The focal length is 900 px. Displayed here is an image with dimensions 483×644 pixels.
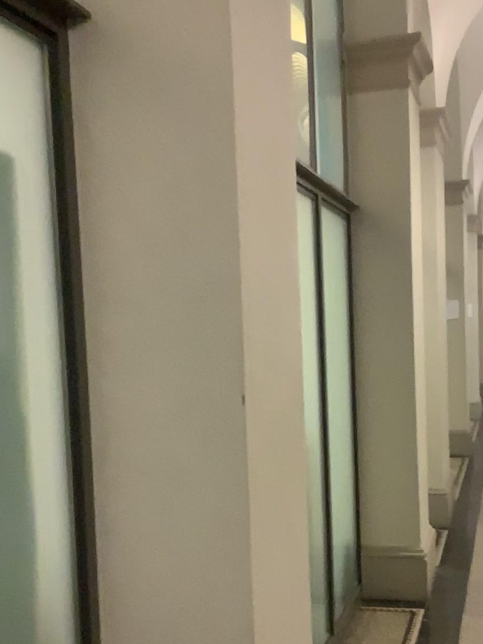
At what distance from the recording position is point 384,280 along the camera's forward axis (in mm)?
4972

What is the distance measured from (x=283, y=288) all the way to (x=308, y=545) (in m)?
1.09

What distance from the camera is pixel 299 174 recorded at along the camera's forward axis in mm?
4004

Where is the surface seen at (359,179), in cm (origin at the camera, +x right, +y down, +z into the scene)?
(63, -76, 482)

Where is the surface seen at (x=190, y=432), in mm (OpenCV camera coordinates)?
(-101, 220, 1803)

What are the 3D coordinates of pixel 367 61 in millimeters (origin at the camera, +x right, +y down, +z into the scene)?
(675, -1387, 4874)

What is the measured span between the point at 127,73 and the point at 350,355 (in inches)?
125

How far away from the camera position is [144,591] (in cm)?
184

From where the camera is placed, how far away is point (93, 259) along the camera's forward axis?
1842 millimetres

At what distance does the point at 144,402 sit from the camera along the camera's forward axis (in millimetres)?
1830

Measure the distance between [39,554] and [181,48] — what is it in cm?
101

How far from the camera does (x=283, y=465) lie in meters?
1.95

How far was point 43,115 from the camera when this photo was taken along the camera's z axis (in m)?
1.82

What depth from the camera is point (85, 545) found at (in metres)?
1.88

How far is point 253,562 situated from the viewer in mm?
1786
